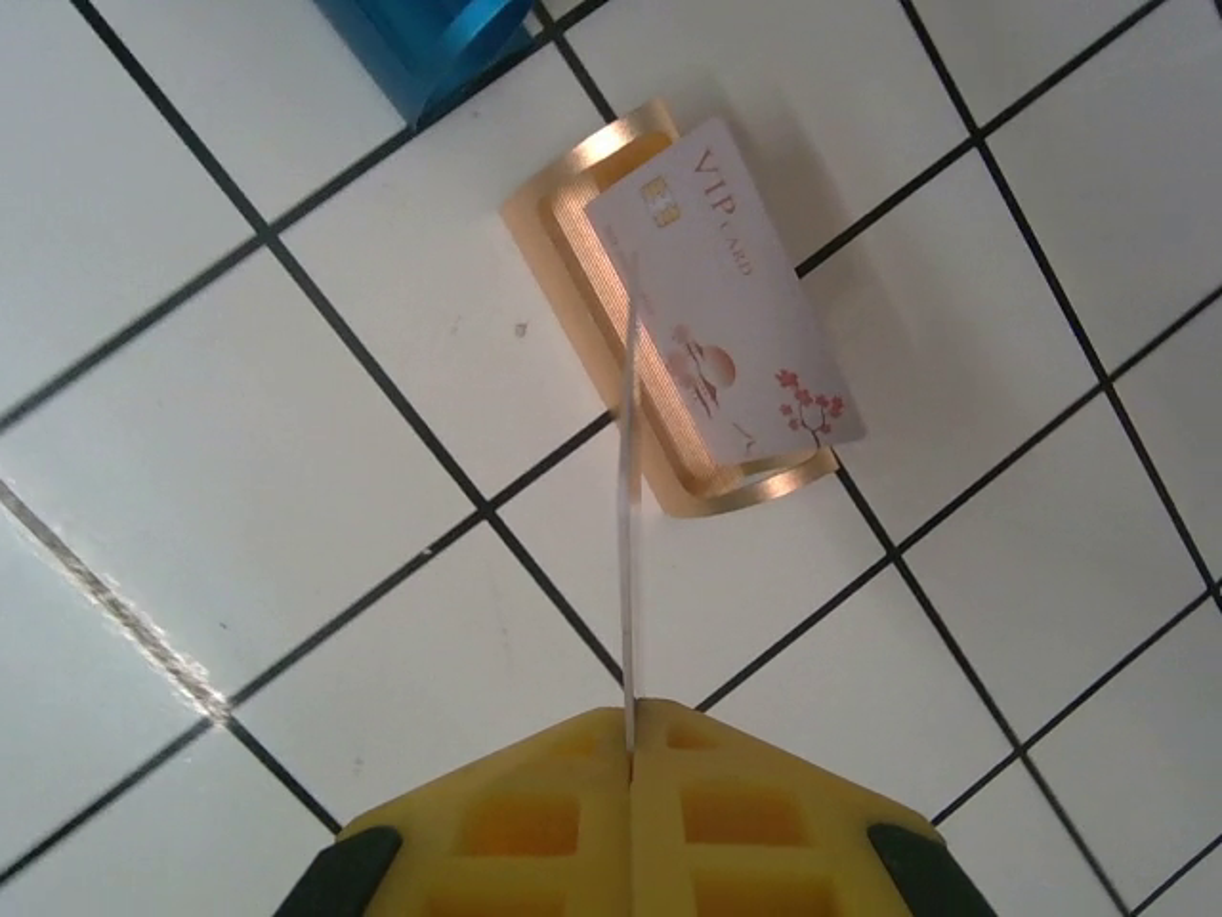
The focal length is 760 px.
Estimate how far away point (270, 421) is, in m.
0.216
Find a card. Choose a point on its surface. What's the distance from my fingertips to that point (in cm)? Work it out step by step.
Where the fingertips would meet: at (627, 745), depth ≈ 9.3 cm
Card: at (690, 237), depth ≈ 19.3 cm
Ahead = object depth − fingertip depth = 19.3 − 9.3 = 10.0 cm
Right of the fingertips ≈ 1.8 cm
Down from the fingertips ≈ -9.3 cm
Total distance = √(ahead² + right² + down²) = √(10.0² + 1.8² + (-9.3)²) = 13.8 cm
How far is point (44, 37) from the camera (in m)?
0.192
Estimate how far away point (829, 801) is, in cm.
6.6
